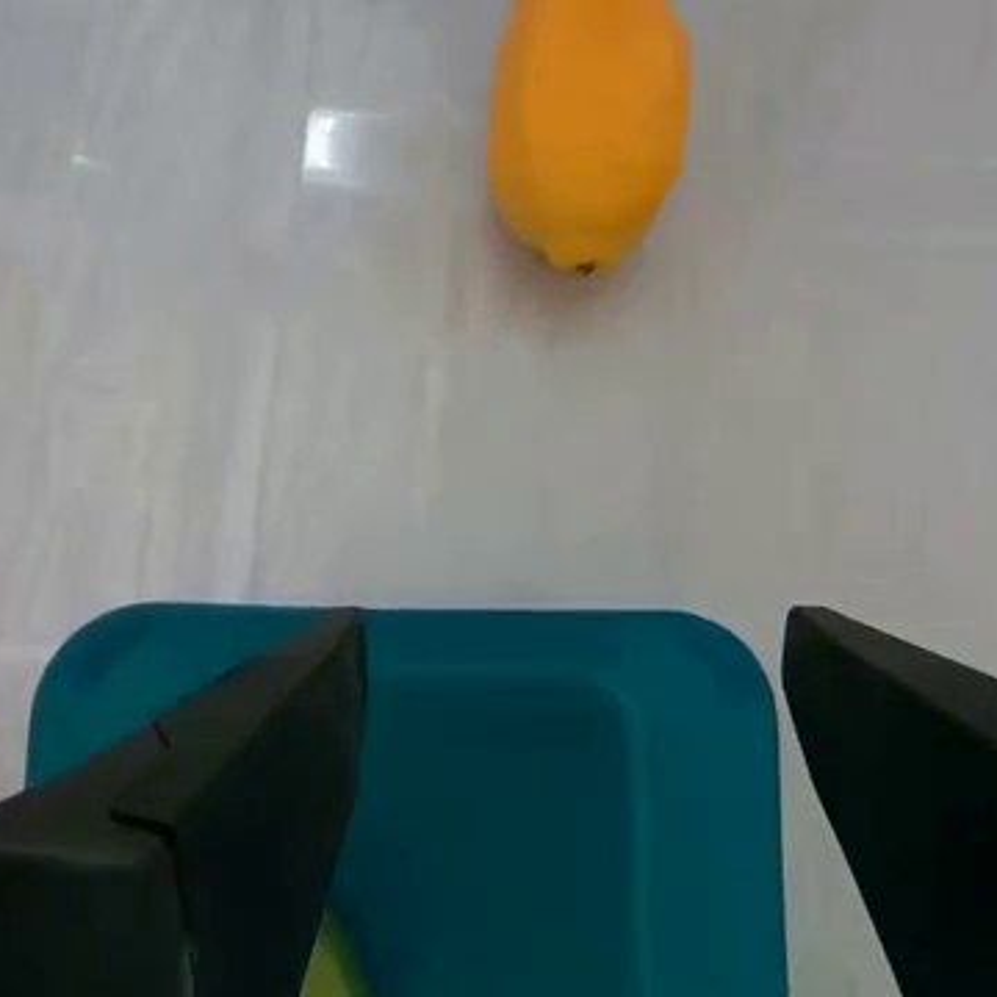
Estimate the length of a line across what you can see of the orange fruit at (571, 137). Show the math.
Physical size ≈ 4.6 cm
Edges: (488, 137), (685, 137)
Size in pixels = 685 - 488 = 197 px
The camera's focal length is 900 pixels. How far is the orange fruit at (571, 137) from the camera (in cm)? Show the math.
Distance from the camera = focal length * physical size / size in pixels = 900 * 4.6 / 197 = 21.0 cm
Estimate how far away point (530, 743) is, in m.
0.215
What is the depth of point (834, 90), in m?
0.262
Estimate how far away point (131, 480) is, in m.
0.221
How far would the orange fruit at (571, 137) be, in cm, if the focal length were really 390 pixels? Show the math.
Distance from the camera = focal length * physical size / size in pixels = 390 * 4.6 / 197 = 9.1 cm
